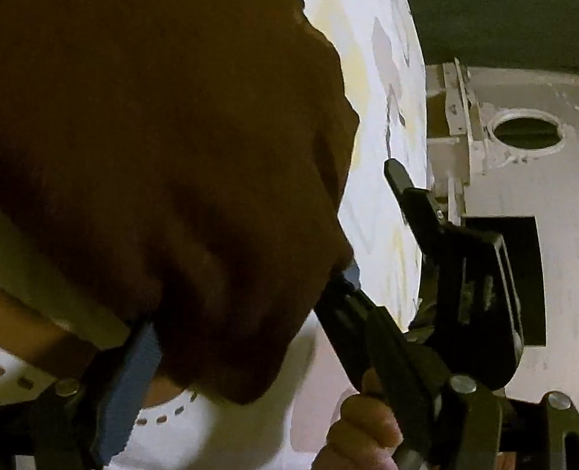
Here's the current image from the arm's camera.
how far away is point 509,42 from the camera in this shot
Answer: 2.31 m
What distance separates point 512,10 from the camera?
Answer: 2.03 m
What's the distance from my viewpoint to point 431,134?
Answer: 2.24 m
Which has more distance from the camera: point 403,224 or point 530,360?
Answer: Point 530,360
